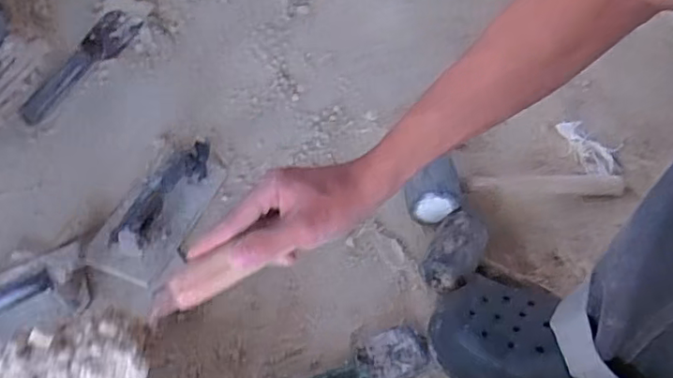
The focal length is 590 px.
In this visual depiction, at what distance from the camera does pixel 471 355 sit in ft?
1.902

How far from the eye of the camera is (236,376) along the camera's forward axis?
607 mm

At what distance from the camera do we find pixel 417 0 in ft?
3.321

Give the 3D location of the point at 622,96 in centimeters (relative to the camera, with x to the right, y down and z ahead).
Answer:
(43.6, -14.1, 87.8)

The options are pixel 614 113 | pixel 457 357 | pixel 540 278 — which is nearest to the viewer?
pixel 457 357

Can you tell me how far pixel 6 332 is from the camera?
1.984ft

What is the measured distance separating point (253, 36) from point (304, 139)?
211mm

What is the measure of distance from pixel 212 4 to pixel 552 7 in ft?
2.167

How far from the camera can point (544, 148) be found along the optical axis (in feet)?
2.717

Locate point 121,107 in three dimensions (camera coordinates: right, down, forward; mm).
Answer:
(-293, -111, 799)

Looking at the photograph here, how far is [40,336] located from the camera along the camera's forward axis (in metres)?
0.405

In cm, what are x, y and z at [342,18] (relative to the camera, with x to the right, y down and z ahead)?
(1.1, -28.3, 96.1)

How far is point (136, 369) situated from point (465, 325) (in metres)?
0.317

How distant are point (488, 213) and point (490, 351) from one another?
0.698 ft

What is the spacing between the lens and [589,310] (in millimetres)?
487

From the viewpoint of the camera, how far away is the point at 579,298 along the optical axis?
0.506 m

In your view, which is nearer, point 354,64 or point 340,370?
point 340,370

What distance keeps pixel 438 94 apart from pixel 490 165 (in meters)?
0.382

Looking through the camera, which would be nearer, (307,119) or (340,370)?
(340,370)

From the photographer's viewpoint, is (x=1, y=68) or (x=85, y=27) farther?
(x=85, y=27)

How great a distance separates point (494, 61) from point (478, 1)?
65.0cm

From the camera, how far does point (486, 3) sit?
1.019 m

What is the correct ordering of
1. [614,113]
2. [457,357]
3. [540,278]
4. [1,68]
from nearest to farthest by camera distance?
[457,357] < [540,278] < [1,68] < [614,113]
